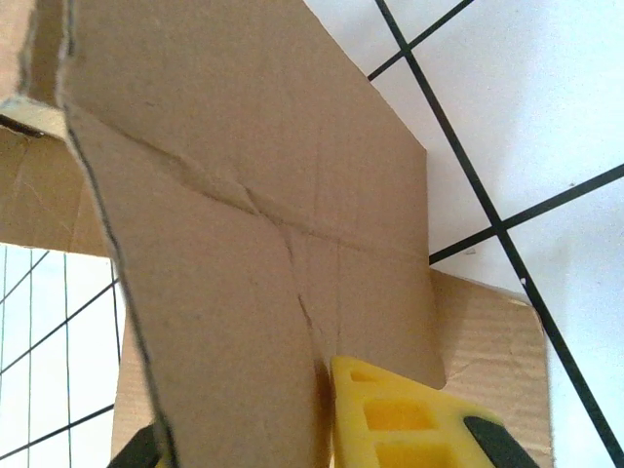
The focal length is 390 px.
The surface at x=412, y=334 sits 14.0cm from the camera.
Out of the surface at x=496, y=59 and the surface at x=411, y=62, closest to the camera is the surface at x=496, y=59.
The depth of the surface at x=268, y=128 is 9.0cm.
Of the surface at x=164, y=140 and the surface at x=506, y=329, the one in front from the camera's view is the surface at x=164, y=140.
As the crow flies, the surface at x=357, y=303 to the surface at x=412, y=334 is 3.8cm.
